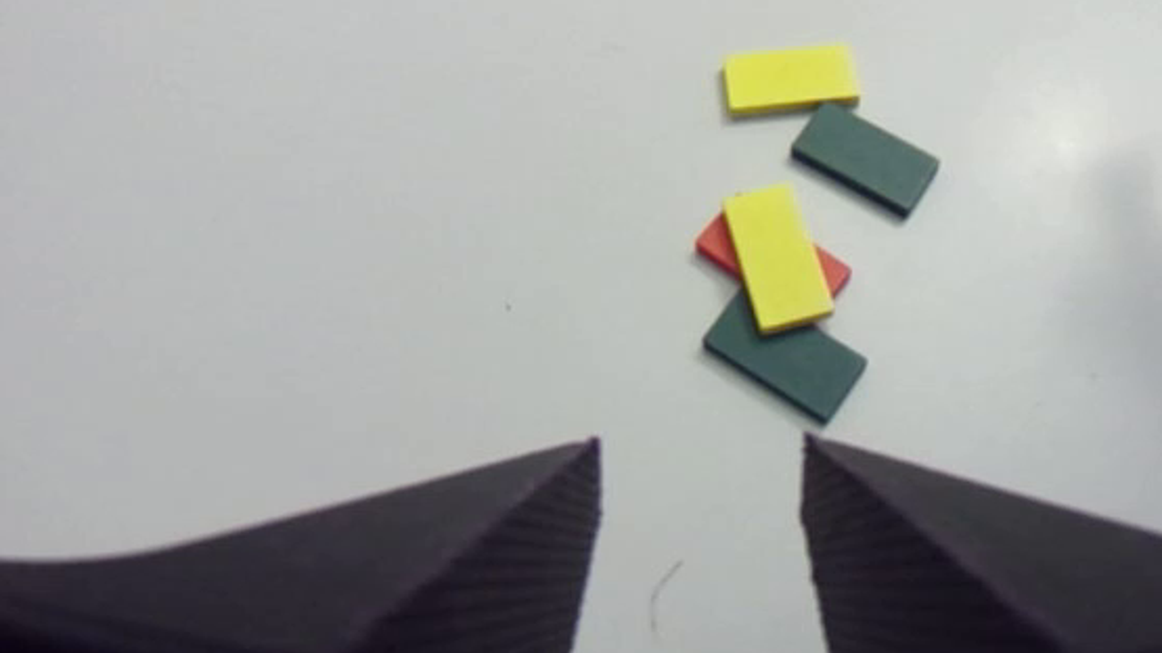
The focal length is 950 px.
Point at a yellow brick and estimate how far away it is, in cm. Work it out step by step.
Position in the image: (777, 256)
Edges: (756, 191), (799, 324)
Size in the image = sqrt((799 - 756)^2 + (324 - 191)^2) = 140 px
True size ≈ 4.1 cm
Distance = focal length * true size / size in the image = 950 * 4.1 / 140 = 27.8 cm
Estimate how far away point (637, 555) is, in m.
0.241
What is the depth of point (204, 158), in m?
0.313
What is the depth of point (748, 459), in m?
0.251
